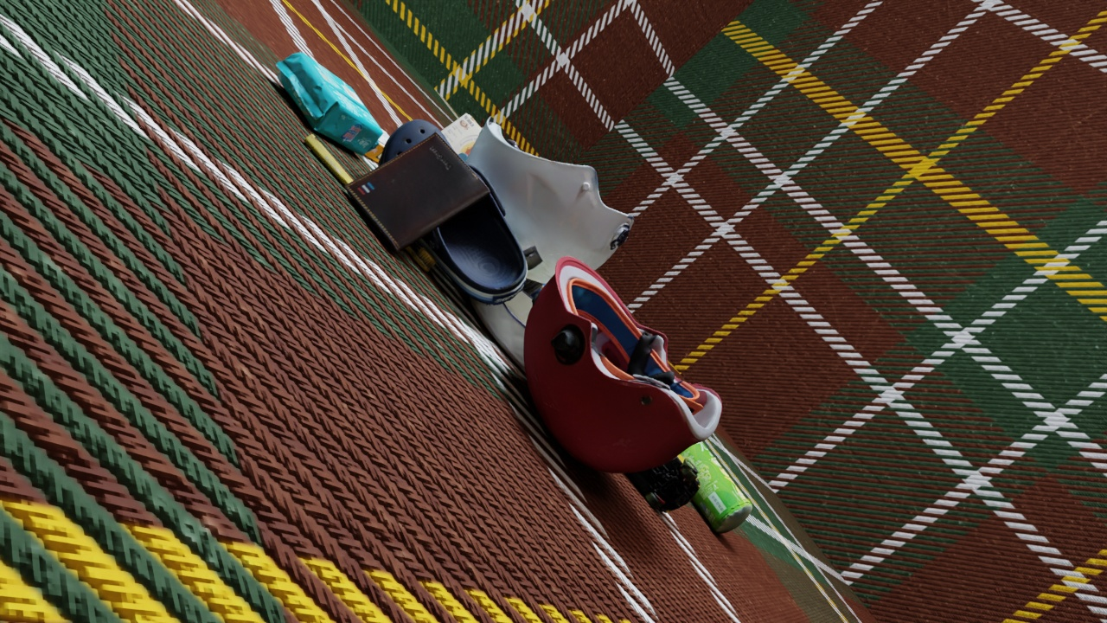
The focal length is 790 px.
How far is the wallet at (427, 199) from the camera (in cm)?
84.2
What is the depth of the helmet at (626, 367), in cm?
83.9
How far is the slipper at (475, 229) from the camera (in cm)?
90.0
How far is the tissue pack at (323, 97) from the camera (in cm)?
96.4
